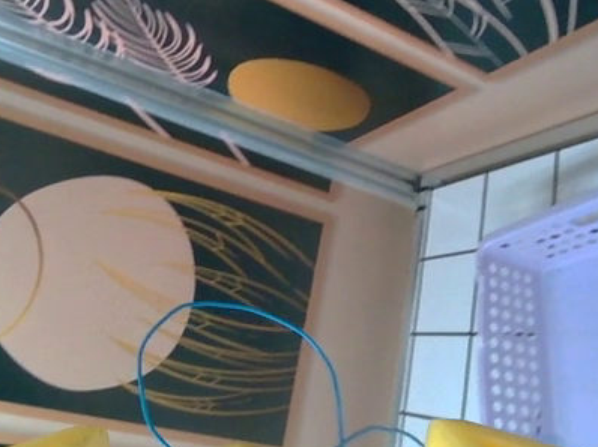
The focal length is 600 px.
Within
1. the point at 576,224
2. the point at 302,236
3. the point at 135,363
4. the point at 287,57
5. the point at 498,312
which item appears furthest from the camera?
the point at 302,236

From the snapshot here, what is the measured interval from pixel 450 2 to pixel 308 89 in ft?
0.73

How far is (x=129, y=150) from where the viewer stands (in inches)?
28.54

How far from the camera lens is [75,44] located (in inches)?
26.70

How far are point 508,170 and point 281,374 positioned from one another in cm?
37.9

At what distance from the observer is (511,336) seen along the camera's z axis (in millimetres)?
581

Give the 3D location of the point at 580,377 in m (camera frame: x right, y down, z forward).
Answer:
(0.254, 0.140, 0.553)

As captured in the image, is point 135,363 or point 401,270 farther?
point 401,270

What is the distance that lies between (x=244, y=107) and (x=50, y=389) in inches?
16.41

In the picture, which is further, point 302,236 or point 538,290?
point 302,236

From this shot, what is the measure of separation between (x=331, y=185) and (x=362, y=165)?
5.4 cm

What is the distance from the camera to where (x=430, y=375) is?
726mm

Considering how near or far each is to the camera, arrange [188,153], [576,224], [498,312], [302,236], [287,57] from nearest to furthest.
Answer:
[576,224] < [498,312] < [287,57] < [188,153] < [302,236]

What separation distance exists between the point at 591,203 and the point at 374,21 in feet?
0.81

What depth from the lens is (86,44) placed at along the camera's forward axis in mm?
681

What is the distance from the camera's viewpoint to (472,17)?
53.4cm

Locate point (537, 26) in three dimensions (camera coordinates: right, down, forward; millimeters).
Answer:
(206, -171, 533)

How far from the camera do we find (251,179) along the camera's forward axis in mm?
800

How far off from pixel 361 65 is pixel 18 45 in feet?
1.28

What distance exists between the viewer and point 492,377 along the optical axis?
555mm

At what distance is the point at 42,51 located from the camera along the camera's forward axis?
67.4 cm

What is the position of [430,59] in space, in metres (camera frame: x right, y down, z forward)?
(0.131, -0.164, 0.607)

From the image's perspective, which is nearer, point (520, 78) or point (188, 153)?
point (520, 78)
